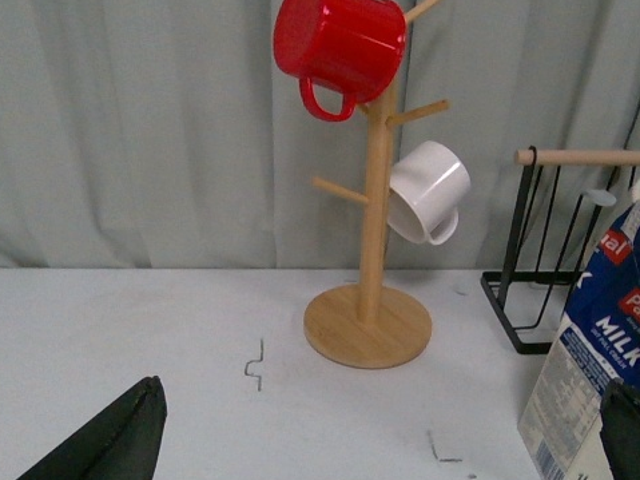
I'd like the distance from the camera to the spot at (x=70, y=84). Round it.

approx. 48 cm

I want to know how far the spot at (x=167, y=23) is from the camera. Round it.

approx. 45 cm

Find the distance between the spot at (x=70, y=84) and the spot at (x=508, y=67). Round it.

approx. 39 cm

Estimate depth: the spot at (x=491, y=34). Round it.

approx. 47 cm

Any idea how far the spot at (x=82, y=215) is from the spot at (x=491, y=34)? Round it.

approx. 43 cm

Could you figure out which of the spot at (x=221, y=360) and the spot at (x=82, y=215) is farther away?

the spot at (x=82, y=215)

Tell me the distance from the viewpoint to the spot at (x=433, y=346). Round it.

approx. 50 cm

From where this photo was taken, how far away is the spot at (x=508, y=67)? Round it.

approx. 48 cm

